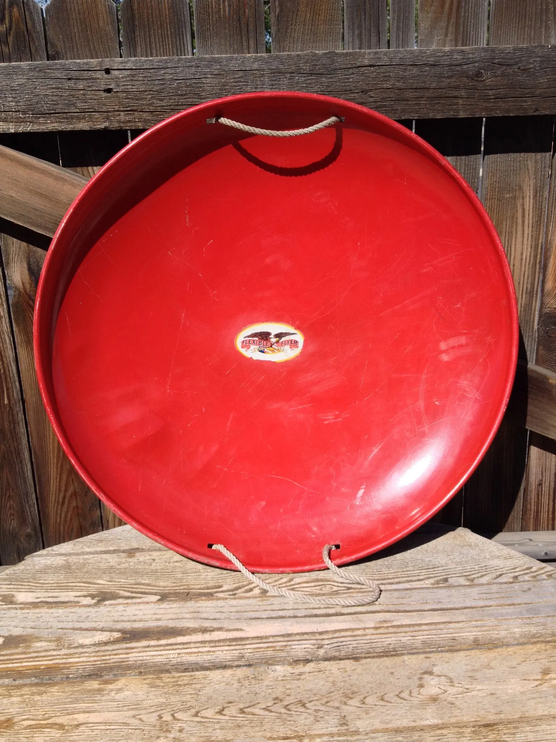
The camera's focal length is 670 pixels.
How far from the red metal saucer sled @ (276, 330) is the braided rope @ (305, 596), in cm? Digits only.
35.3
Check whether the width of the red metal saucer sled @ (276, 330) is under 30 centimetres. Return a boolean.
False
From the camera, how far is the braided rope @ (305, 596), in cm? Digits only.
86.8
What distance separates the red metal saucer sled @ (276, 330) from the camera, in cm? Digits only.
92.6
